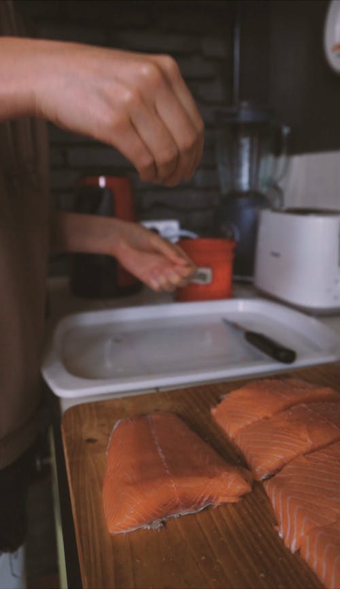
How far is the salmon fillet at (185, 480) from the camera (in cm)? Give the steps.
Opposite edges: (102, 486), (251, 486)
Physical span across the line of sight ~ 17.9 cm
Apparent span = 251 - 102 = 149 px
Focal length ~ 450 px
Depth = focal length * physical span / apparent span = 450 * 17.9 / 149 = 54.1 cm
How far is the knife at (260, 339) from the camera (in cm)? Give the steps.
Opposite edges: (224, 320), (296, 358)
Physical span across the line of sight ~ 16.4 cm
Apparent span = sqrt((296 - 224)**2 + (358 - 320)**2) = 81 px
Depth = focal length * physical span / apparent span = 450 * 16.4 / 81 = 91.1 cm
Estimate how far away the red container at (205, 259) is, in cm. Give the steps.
Opposite edges: (204, 237), (204, 301)
Physical span across the line of sight ~ 18.2 cm
Apparent span = 301 - 237 = 64 px
Depth = focal length * physical span / apparent span = 450 * 18.2 / 64 = 128.0 cm
